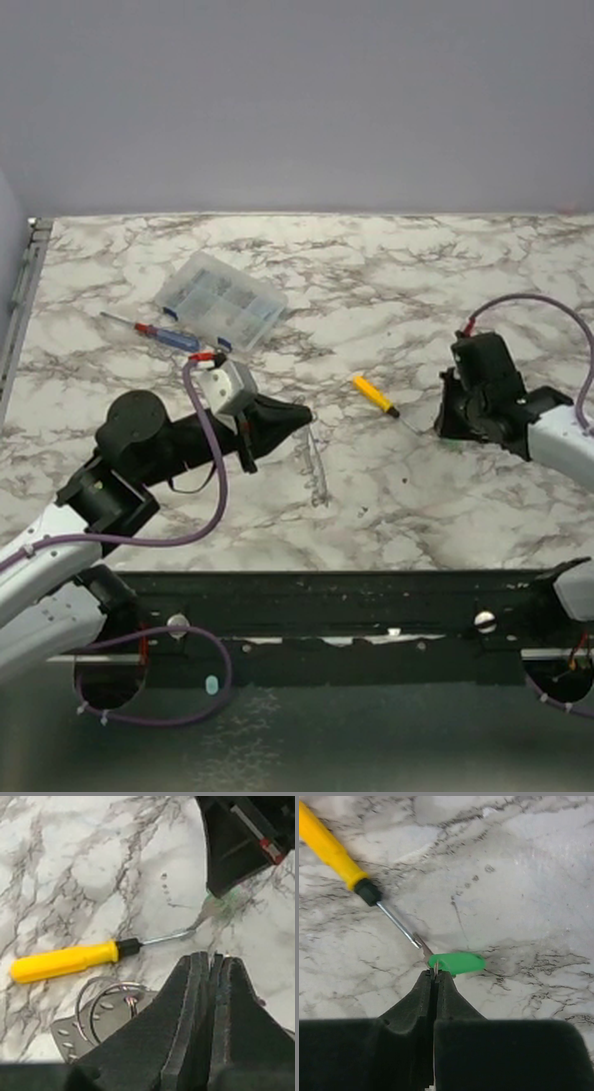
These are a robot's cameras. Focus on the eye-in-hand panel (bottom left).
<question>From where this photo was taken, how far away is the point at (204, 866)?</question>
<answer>0.524 m</answer>
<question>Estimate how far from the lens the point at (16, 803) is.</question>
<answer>0.585 m</answer>
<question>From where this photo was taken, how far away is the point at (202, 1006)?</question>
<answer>0.106 m</answer>
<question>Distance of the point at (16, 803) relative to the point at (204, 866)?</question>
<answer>0.208 m</answer>
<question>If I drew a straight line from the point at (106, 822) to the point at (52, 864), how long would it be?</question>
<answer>0.075 m</answer>
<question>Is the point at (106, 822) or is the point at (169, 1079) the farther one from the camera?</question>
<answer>The point at (106, 822)</answer>
